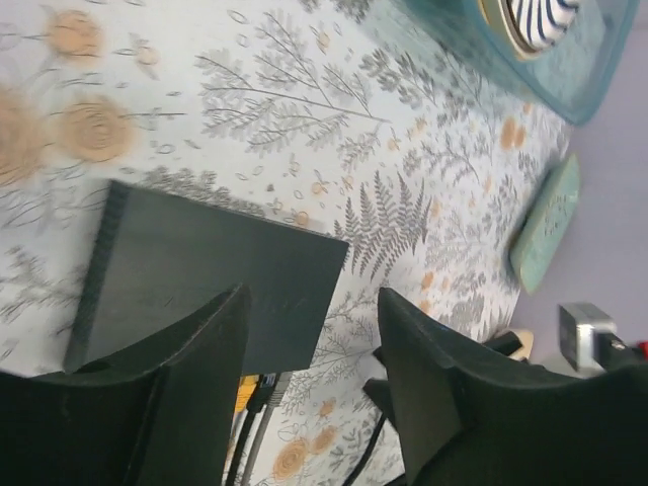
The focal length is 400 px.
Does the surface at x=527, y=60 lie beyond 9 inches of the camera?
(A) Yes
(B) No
A
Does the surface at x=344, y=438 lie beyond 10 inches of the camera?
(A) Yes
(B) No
A
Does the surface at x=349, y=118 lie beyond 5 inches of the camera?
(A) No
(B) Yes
B
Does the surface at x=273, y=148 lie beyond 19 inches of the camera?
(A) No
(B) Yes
A
